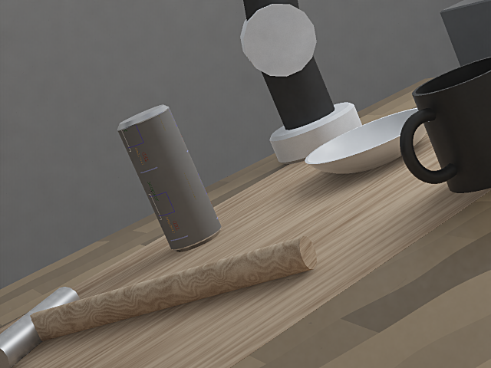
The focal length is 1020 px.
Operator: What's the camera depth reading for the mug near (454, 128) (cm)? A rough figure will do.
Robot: 75
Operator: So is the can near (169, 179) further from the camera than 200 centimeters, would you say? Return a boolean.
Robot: false
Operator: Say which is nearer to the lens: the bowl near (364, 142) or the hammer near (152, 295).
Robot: hammer
